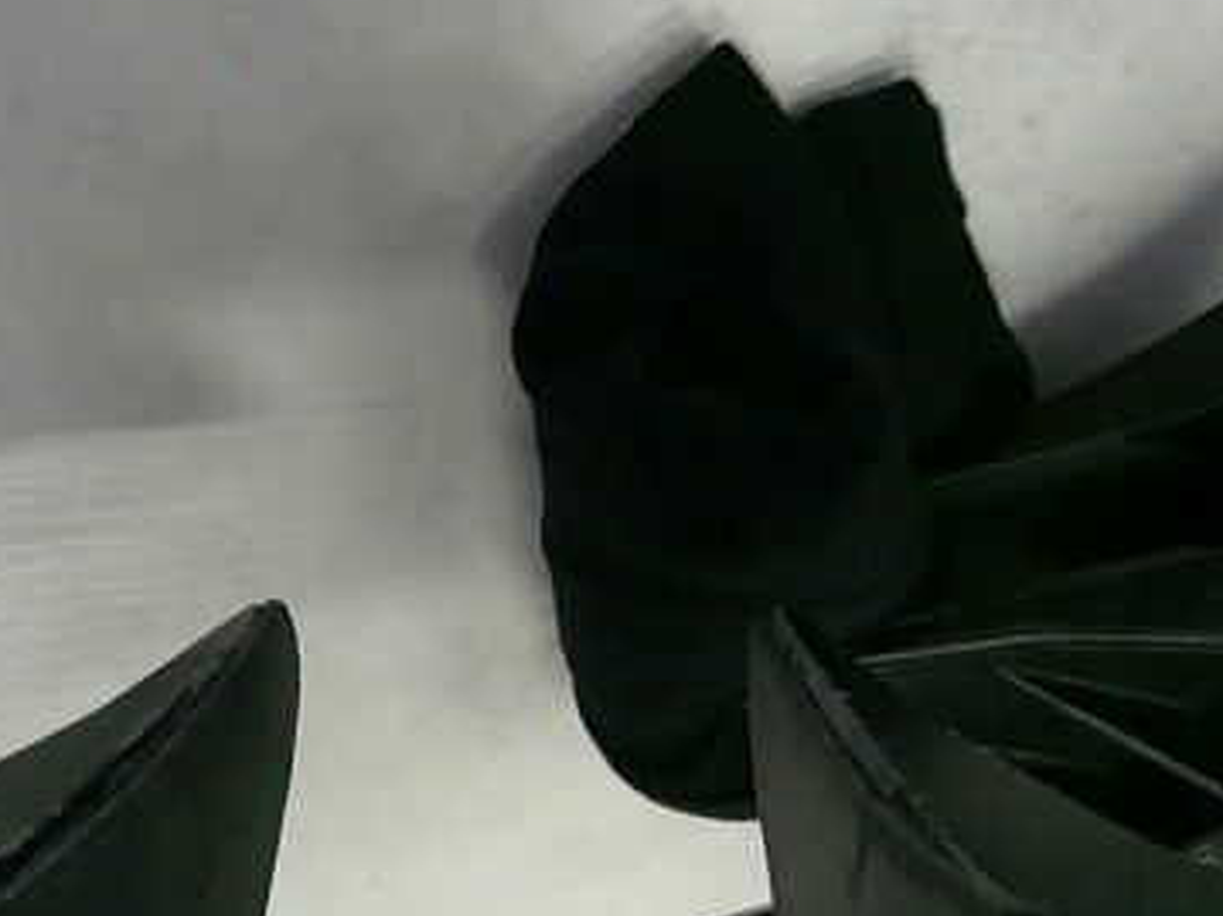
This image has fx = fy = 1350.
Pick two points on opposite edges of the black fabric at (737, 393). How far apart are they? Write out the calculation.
True size ~ 9.0 cm
Opposite edges: (564, 634), (936, 118)
Size in the image = sqrt((936 - 564)**2 + (634 - 118)**2) = 636 px
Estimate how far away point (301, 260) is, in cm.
16.2
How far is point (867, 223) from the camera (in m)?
0.19
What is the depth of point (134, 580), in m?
0.18
